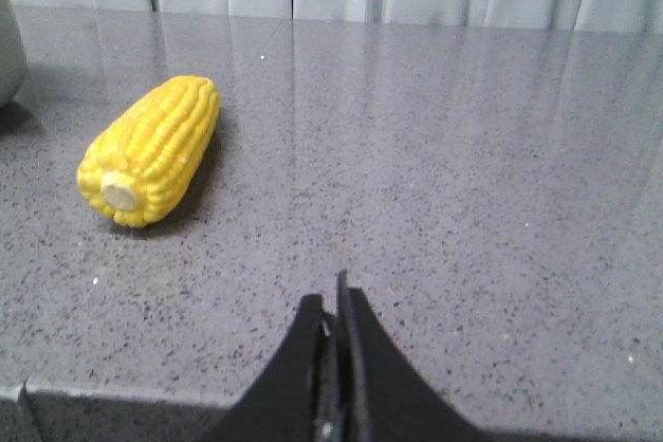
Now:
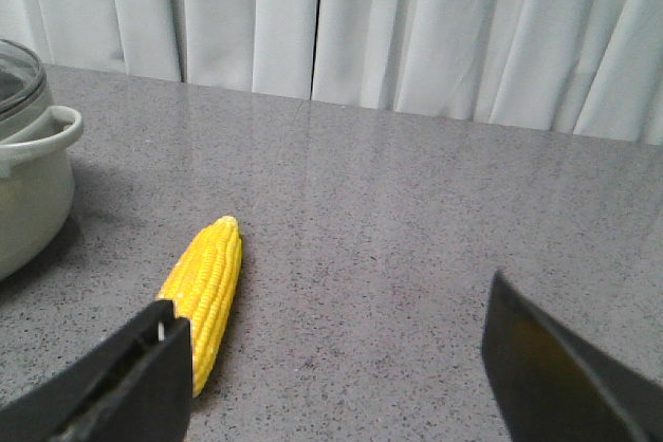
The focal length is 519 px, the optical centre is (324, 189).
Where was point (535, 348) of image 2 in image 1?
on the gripper
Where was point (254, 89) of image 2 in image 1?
[231, 11]
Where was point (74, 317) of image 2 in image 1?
[25, 170]
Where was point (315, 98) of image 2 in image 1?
[297, 17]
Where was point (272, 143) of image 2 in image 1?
[252, 46]
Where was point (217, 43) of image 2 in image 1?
out of view
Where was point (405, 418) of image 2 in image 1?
[421, 229]
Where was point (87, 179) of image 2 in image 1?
[47, 75]
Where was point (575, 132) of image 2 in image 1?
[576, 28]
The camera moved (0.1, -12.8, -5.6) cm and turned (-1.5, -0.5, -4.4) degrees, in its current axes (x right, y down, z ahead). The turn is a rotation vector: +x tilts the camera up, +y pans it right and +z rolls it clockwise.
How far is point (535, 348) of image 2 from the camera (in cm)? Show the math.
In image 1: it moves with the camera, so can't triangulate
Estimated depth ≈ 9.1 cm
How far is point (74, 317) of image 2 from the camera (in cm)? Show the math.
In image 1: (25, 170)
Lens distortion: small
Without the rotation = (25, 170) rotated by (1.5, 0.5, 4.4) degrees = (33, 134)
Parallax in y = 134 - 317 = -183 px
Pixels from centre = 134 - 189 = -55 px
Depth = (focal length · move down - pixels from centre · move ahead) / parallax = (519 · (-12.8) - (-55) · (-5.6)) / (-183) = (-6643.2 - 308) / (-183) = -6951.2 / (-183) = 38.0 cm
